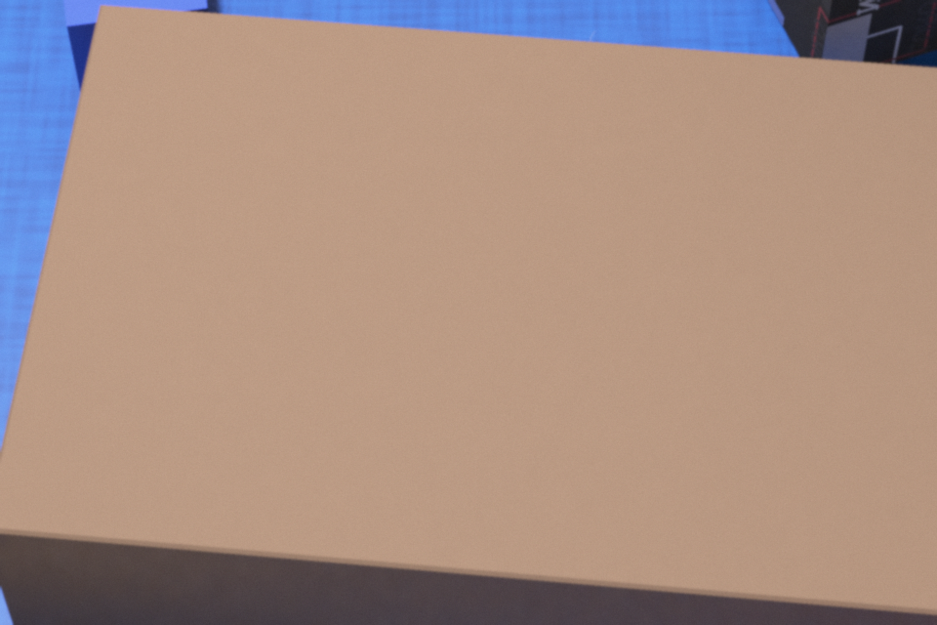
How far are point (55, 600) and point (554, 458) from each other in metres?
0.116

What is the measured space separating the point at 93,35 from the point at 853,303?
192 mm

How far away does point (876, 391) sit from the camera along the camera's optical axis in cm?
58.9

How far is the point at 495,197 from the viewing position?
61.7cm

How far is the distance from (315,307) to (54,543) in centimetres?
7.9

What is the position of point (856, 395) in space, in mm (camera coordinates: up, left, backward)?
(-18, -85, -588)

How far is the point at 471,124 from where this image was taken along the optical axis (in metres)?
0.629

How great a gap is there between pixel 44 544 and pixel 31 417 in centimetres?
3.0

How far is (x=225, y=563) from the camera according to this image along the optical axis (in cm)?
57.3

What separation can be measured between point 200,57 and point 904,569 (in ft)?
0.679

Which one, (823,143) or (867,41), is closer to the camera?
(823,143)

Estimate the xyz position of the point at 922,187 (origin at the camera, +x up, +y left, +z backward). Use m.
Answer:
(0.029, -0.104, -0.618)

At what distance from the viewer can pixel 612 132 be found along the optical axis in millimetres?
627

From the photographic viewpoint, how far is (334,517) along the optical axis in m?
0.572

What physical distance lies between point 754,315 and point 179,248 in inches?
5.14

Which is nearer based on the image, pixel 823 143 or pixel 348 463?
pixel 348 463

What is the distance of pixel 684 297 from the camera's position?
602mm

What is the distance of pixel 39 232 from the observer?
0.672 m

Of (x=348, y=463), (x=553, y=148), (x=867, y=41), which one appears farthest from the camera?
(x=867, y=41)

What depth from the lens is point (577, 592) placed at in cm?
56.8

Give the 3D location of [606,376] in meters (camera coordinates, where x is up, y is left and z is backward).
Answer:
(-0.014, -0.030, -0.591)

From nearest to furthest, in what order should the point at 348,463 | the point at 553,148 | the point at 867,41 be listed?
the point at 348,463
the point at 553,148
the point at 867,41

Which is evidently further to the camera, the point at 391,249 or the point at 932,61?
the point at 932,61
